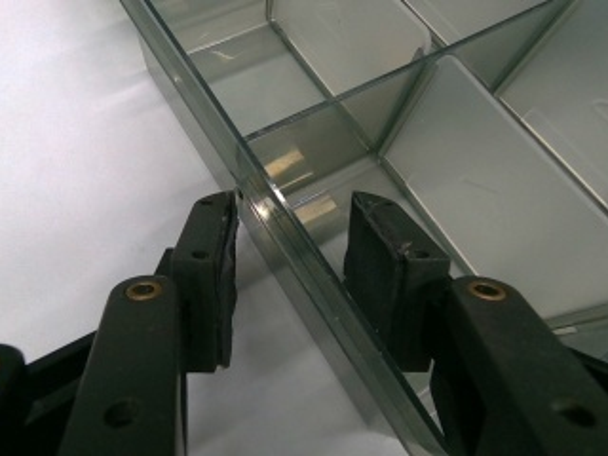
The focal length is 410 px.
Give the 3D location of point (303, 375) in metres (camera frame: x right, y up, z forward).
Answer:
(0.000, -0.036, 0.102)

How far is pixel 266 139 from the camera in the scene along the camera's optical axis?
81 mm

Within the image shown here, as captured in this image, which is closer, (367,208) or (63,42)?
(367,208)

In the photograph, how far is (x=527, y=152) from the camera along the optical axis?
0.085 m

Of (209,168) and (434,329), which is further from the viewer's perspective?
(209,168)

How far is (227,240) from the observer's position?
0.260ft

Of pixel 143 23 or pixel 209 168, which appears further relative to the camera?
pixel 209 168

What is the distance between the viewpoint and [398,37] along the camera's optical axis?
3.87 inches

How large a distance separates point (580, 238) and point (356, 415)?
6.1 cm

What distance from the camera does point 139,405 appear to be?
44mm

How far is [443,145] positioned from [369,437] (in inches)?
2.84

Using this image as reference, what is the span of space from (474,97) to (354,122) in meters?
0.025

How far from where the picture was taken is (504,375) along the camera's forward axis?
0.050 meters

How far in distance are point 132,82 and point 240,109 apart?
0.037 metres

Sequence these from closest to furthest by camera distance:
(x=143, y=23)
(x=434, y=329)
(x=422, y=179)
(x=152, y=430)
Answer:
(x=152, y=430), (x=434, y=329), (x=143, y=23), (x=422, y=179)

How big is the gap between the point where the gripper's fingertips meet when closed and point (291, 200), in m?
0.012

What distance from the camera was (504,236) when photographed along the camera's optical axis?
10.0 centimetres

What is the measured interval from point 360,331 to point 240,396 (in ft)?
0.154

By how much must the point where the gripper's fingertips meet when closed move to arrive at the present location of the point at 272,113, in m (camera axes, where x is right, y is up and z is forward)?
(-0.010, 0.038, 0.019)

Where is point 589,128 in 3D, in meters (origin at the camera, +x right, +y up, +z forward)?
(0.080, 0.028, 0.123)

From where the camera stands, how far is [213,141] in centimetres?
9.1

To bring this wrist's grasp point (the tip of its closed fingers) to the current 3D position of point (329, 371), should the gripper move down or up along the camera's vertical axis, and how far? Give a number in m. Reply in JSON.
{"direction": "down", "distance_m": 0.034}

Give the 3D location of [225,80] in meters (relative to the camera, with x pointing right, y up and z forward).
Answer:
(-0.026, 0.048, 0.133)

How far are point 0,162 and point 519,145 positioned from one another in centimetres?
13.3

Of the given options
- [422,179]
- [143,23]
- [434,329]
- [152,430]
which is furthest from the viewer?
[422,179]

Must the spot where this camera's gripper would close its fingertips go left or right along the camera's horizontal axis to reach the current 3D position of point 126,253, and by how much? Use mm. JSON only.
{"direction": "left", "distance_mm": 47}

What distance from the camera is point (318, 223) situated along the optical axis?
4.64 inches
